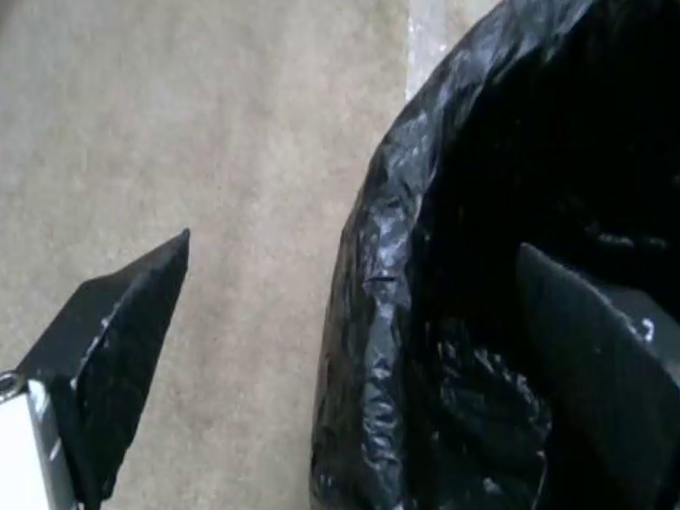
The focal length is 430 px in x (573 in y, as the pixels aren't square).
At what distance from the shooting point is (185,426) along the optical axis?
349 mm

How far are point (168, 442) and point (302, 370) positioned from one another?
121 millimetres

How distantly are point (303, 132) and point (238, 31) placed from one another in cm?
12.9

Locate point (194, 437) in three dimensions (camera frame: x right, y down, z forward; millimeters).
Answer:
(-122, 115, 348)

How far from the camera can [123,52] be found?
46.0 centimetres

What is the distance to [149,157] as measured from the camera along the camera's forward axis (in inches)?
16.66

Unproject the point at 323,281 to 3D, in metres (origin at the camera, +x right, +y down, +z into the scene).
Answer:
(-0.016, 0.019, 0.412)

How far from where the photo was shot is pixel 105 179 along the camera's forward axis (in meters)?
0.407

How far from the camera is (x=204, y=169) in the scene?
1.413ft

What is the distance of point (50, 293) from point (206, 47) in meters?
0.258

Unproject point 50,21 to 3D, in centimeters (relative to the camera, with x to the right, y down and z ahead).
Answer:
(-32.7, -19.8, 45.9)

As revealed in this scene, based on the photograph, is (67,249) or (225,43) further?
(225,43)

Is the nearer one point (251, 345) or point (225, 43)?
point (251, 345)

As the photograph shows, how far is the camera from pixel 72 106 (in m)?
0.428

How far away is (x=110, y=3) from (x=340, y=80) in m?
0.278

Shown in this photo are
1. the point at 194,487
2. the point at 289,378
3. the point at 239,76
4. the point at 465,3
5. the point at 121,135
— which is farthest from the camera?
the point at 465,3

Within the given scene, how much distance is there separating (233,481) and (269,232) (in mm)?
175

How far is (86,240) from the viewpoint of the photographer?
384mm

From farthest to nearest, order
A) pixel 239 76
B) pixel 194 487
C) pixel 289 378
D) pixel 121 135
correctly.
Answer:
1. pixel 239 76
2. pixel 121 135
3. pixel 289 378
4. pixel 194 487

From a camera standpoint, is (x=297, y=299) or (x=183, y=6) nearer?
(x=297, y=299)

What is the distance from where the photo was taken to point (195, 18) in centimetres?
49.2

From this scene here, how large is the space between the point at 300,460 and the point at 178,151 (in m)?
0.260

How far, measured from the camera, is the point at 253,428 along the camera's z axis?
0.358 m
